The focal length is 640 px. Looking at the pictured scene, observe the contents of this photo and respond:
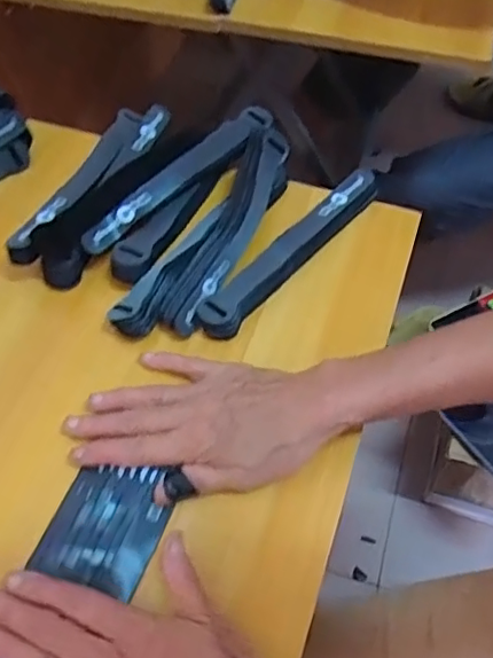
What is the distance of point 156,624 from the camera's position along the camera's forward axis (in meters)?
0.34

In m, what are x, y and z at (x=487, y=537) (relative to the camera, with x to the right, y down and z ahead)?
(0.337, 0.290, 0.873)

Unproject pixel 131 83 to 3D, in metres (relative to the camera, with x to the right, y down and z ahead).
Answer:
(-0.207, -0.444, 1.153)

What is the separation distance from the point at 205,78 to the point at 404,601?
3.060 ft

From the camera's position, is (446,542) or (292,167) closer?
(446,542)

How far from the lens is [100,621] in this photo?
0.35m

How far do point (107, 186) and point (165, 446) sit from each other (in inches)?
9.15

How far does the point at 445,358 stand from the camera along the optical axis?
1.259 feet

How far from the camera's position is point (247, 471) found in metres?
0.39

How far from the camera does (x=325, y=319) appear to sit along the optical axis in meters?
0.72

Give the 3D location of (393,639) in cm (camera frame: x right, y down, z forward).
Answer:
(10.8, 22.6, 46.3)

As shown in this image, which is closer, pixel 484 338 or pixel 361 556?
pixel 484 338

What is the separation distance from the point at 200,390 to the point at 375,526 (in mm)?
561

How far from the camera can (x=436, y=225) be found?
2.755ft

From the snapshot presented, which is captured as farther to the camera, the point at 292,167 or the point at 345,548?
the point at 292,167

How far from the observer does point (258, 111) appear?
0.55 meters

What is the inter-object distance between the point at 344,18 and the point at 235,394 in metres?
0.50

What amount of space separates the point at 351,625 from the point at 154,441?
216 mm

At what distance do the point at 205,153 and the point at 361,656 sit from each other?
40.5cm

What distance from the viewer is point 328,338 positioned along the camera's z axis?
729 millimetres

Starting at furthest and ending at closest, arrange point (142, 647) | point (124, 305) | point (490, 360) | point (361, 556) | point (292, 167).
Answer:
point (292, 167) > point (361, 556) > point (124, 305) > point (490, 360) > point (142, 647)

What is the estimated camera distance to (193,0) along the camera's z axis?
694mm

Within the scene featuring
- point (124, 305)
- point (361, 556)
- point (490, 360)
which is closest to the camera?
point (490, 360)
